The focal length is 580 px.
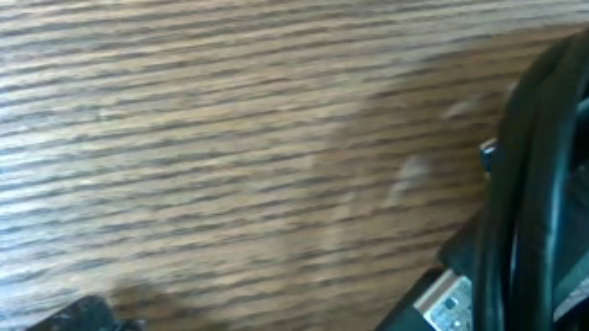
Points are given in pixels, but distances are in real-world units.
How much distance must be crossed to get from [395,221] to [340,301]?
0.019 metres

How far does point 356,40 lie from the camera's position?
114 millimetres

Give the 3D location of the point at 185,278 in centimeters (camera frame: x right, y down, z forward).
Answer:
(-1.9, 2.0, 10.7)

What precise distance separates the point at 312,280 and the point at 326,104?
34mm

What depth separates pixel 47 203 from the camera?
0.344 feet

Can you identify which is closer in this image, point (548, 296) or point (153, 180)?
point (548, 296)

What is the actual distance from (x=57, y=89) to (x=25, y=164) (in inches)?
0.55

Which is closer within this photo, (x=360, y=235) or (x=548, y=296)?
(x=548, y=296)

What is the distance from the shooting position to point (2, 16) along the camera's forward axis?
0.345 feet

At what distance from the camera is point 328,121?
11.3 centimetres

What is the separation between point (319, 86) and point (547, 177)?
47 millimetres

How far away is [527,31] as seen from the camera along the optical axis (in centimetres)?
12.0

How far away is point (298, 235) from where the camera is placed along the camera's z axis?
0.111 meters

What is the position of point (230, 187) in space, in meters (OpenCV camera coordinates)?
(-0.012, 0.004, 0.109)

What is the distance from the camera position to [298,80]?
112mm

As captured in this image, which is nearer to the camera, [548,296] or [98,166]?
[548,296]

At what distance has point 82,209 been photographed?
0.346 ft

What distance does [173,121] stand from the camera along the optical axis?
0.108m

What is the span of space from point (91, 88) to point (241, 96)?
27 millimetres

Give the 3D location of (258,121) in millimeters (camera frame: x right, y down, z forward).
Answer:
(-7, -8, 111)

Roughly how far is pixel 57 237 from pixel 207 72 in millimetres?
39
